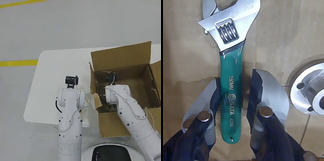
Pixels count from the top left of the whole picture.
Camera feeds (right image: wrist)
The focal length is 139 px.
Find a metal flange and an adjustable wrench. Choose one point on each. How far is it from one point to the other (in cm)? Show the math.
Metal flange: pixel (322, 91), depth ≈ 10.2 cm
Adjustable wrench: pixel (230, 30), depth ≈ 9.8 cm
Gap in the image plane ≈ 8.2 cm
Depth gap = 10.2 - 9.8 = 0.4 cm
Straight-line distance = √(gap in the image plane² + depth gap²) = √(8.2² + 0.4²) = 8.2 cm
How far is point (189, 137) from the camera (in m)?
0.074
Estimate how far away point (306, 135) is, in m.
0.153
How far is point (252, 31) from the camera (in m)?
0.102
